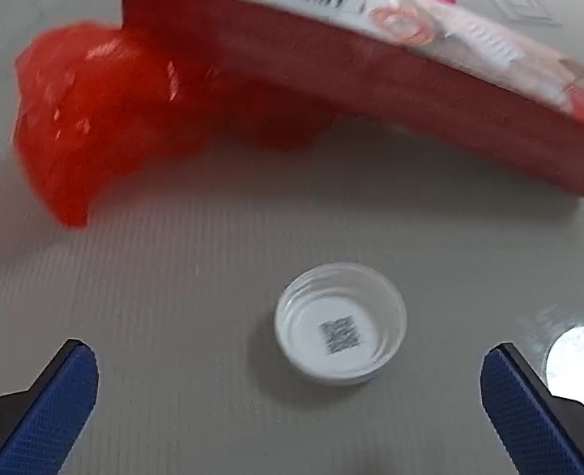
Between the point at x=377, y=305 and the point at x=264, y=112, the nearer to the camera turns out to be the point at x=377, y=305.
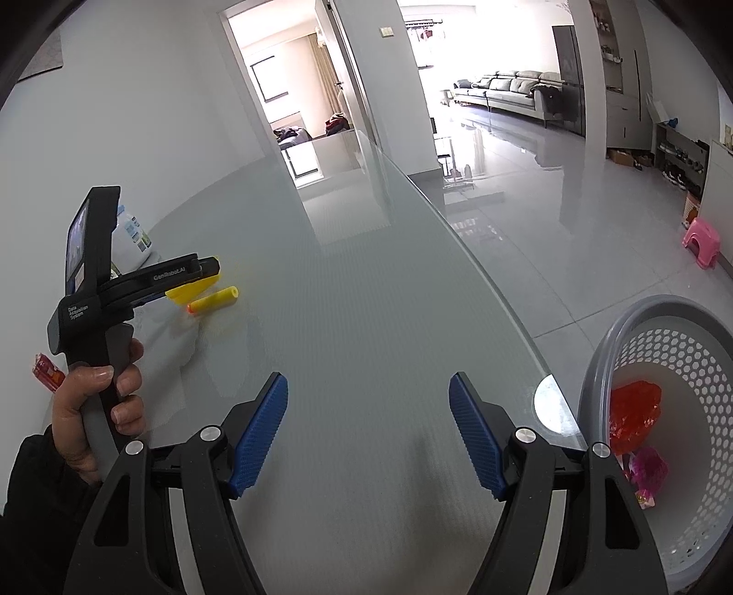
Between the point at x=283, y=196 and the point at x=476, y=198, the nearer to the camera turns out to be the point at x=283, y=196.
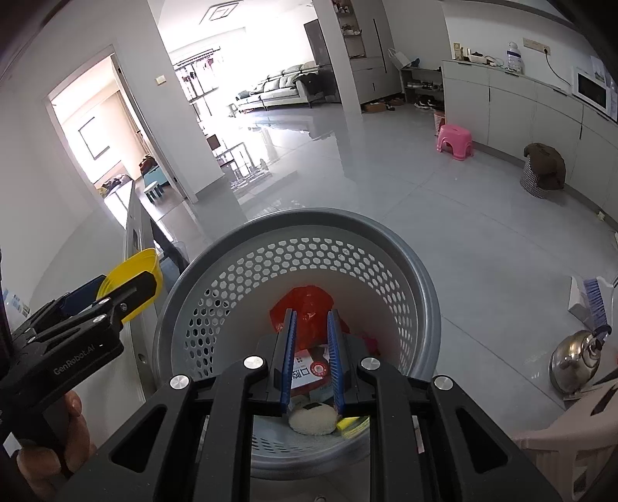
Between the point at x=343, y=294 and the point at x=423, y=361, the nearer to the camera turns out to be the point at x=423, y=361.
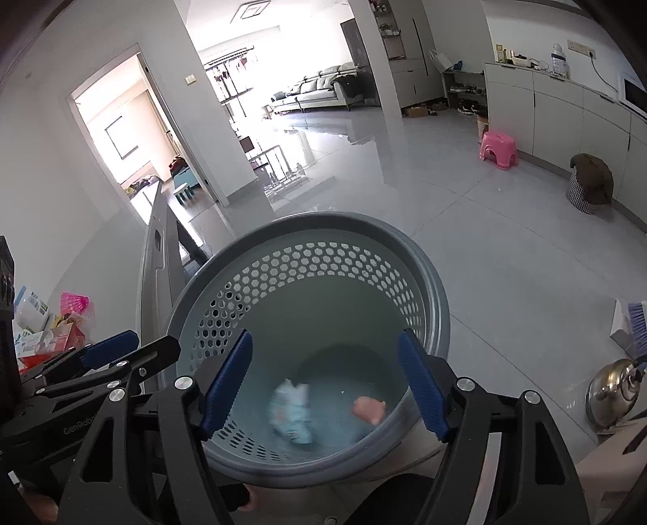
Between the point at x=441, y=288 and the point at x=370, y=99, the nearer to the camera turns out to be the point at x=441, y=288.
